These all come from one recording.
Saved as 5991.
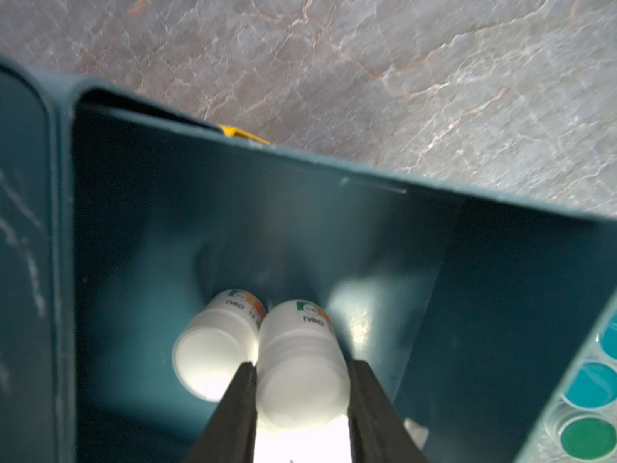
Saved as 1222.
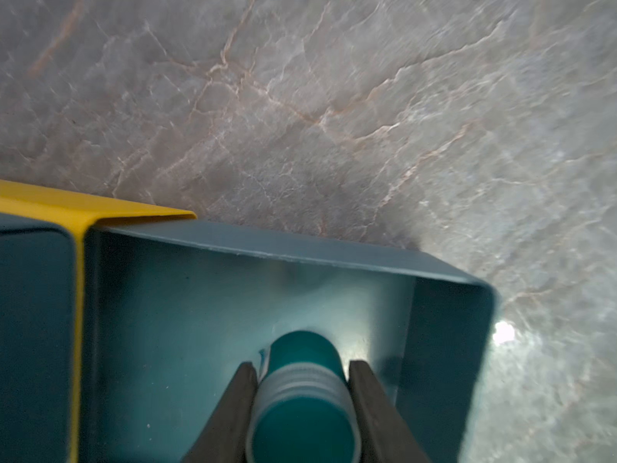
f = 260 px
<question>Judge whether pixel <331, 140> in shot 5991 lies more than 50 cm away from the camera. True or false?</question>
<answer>false</answer>
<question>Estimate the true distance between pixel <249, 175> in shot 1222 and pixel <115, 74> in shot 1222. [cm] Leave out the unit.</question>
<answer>10.6</answer>
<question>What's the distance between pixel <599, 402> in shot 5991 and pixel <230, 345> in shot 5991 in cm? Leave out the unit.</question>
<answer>22.6</answer>
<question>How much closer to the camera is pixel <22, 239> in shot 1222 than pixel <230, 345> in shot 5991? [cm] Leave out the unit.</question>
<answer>4.4</answer>
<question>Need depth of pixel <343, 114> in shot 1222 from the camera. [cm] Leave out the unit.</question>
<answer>14.2</answer>
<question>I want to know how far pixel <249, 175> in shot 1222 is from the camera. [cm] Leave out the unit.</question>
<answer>15.1</answer>
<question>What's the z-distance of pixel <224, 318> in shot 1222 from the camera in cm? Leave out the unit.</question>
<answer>15.9</answer>
